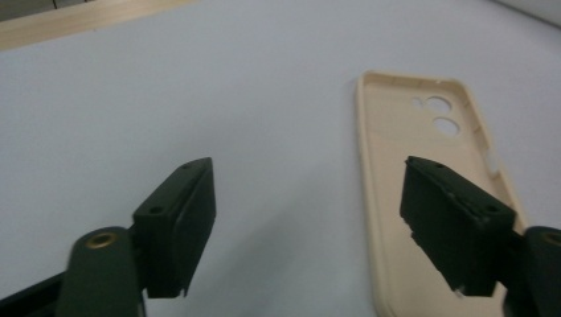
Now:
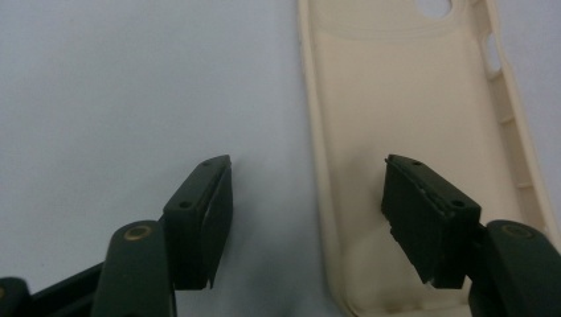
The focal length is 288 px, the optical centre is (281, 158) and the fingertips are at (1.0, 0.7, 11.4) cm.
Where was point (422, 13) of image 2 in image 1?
[439, 132]
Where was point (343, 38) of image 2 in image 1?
[387, 138]
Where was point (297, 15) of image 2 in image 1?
[356, 120]
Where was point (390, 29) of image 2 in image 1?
[418, 138]
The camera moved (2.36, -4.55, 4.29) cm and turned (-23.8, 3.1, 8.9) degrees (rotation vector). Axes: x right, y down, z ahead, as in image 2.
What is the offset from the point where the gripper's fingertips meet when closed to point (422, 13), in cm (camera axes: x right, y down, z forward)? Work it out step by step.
Same point in image 1: (439, 132)
Lens distortion: small
Without the rotation = (439, 132) rotated by (23.8, -3.1, -8.9) degrees = (425, -26)
Parallax in y = -26 - 13 = -39 px
Pixels from centre = -26 - 158 = -184 px
Depth = (focal length * move down - pixels from centre * move ahead) / parallax = (288 * (-4.55) - (-184) * 4.29) / (-39) = (-1310.4 - (-789.36)) / (-39) = -521.04 / (-39) = 13.4 cm
Right of the camera = (x - centre x) * depth / focal length = (422 - 281) * 13.4 / 288 = 6.6 cm
Down from the camera = (y - centre y) * depth / focal length = (13 - 158) * 13.4 / 288 = -6.7 cm
Offset = (right, down, depth) - fingertips = (6.6, -6.7, 13.4) - (1.0, 0.7, 11.4) = (5.6, -7.4, 2.0) cm
Between the fingers? no
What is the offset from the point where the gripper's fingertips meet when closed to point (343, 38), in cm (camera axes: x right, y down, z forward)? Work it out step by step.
Same point in image 1: (387, 138)
Lens distortion: small
Without the rotation = (387, 138) rotated by (23.8, -3.1, -8.9) degrees = (368, -10)
Parallax in y = -10 - 38 = -48 px
Pixels from centre = -10 - 158 = -168 px
Depth = (focal length * move down - pixels from centre * move ahead) / parallax = (288 * (-4.55) - (-168) * 4.29) / (-48) = (-1310.4 - (-720.72)) / (-48) = -589.68 / (-48) = 12.3 cm
Right of the camera = (x - centre x) * depth / focal length = (343 - 281) * 12.3 / 288 = 2.6 cm
Down from the camera = (y - centre y) * depth / focal length = (38 - 158) * 12.3 / 288 = -5.1 cm
Offset = (right, down, depth) - fingertips = (2.6, -5.1, 12.3) - (1.0, 0.7, 11.4) = (1.6, -5.8, 0.9) cm
Between the fingers? no
